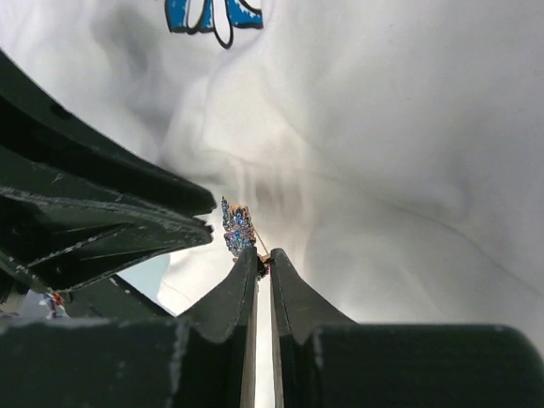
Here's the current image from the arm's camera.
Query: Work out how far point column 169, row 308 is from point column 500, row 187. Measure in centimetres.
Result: roughly 23.3 cm
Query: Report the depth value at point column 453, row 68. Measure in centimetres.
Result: roughly 10.5 cm
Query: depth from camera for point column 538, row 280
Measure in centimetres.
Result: roughly 10.2 cm
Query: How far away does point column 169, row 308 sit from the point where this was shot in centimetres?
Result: roughly 27.0 cm
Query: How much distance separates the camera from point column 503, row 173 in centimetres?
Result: roughly 10.2 cm
